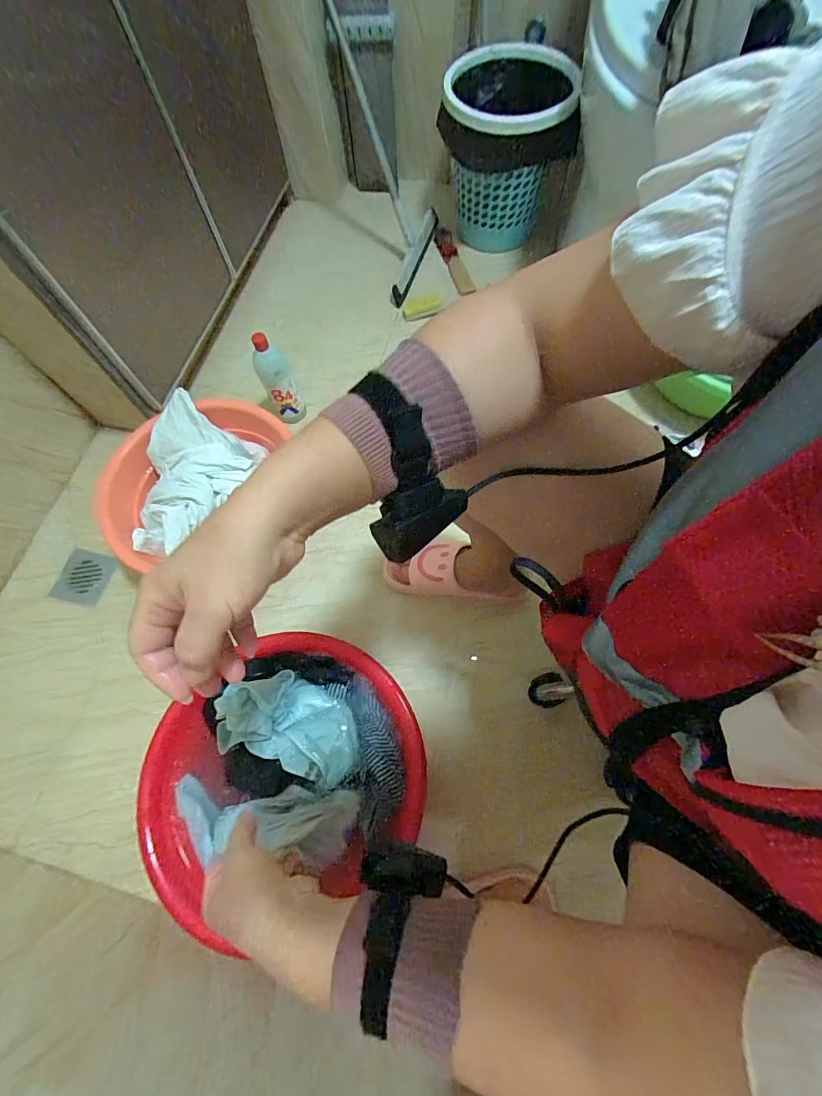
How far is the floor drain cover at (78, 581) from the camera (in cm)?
80.9
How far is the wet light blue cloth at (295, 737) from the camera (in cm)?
58.2
